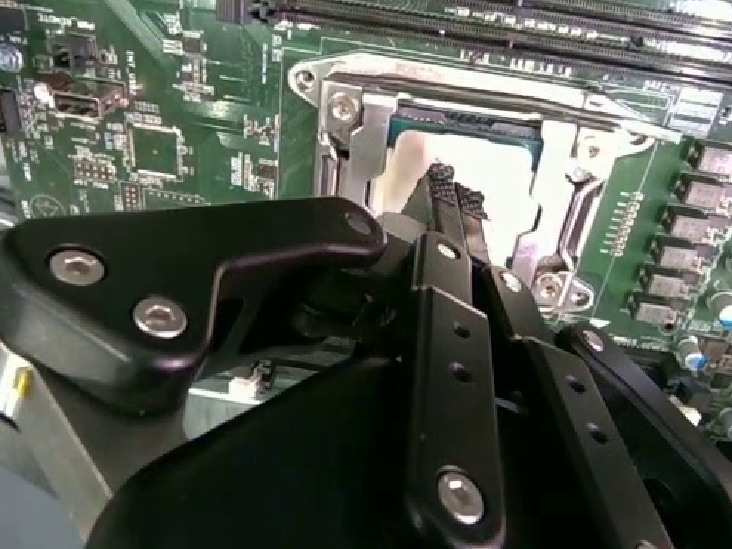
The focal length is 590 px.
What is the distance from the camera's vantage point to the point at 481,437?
0.072 m

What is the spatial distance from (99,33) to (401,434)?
151 mm

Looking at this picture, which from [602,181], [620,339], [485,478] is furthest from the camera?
[620,339]

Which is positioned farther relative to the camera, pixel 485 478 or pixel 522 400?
pixel 522 400

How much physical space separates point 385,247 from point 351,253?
11 millimetres

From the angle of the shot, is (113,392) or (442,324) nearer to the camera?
(113,392)

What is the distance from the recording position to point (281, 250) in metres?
0.096

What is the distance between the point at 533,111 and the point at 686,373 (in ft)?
0.339

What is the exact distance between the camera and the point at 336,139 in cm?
16.8

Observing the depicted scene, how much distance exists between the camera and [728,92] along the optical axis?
14.7 centimetres

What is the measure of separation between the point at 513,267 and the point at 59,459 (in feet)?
0.450

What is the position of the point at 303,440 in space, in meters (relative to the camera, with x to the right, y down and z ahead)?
(-0.007, 0.020, 0.072)

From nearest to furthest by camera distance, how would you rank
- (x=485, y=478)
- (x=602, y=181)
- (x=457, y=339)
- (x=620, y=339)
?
(x=485, y=478), (x=457, y=339), (x=602, y=181), (x=620, y=339)

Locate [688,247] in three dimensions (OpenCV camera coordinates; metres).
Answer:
(0.095, -0.008, 0.167)

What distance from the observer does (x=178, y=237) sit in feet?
0.287

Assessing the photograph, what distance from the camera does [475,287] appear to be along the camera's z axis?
123mm

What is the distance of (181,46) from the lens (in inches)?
6.46

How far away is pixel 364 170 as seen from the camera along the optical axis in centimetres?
16.9

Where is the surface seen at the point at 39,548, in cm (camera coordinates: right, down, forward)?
(-9.2, 7.7, 17.2)

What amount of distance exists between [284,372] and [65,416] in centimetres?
14.7

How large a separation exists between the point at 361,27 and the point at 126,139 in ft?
0.269

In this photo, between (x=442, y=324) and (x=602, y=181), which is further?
(x=602, y=181)

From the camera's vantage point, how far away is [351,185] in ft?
0.564
